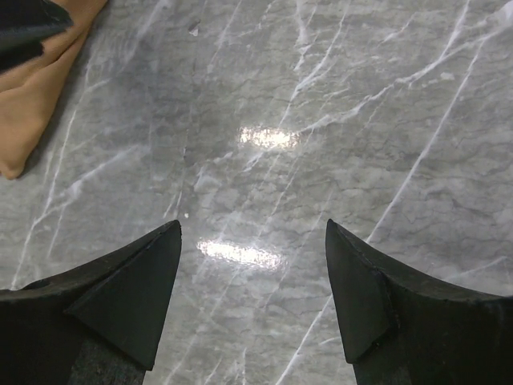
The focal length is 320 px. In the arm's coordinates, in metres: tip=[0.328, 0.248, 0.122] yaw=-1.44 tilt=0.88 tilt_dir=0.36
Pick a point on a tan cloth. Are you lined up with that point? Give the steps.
Tan cloth: pixel (30, 87)
Spot straight below the gripper: (293, 210)
Offset right in the image ≈ -0.231 m
Offset up in the image ≈ 0.106 m
Image right, in the arm's axes = (cos(yaw), sin(yaw)) = (cos(-1.44), sin(-1.44)) = (0.130, -0.991)
Image up, in the arm's axes = (-sin(yaw), cos(yaw)) = (0.991, 0.130)
Move = offset right × image right + offset up × image up = -0.231 × (0.130, -0.991) + 0.106 × (0.991, 0.130) = (0.075, 0.243) m
New position = tip + move = (0.328, 0.248) + (0.075, 0.243) = (0.403, 0.491) m
Length of the move = √(0.075² + 0.243²) = 0.254 m
Lined up (within 0.02 m)? 0.254 ≥ 0.02, so no
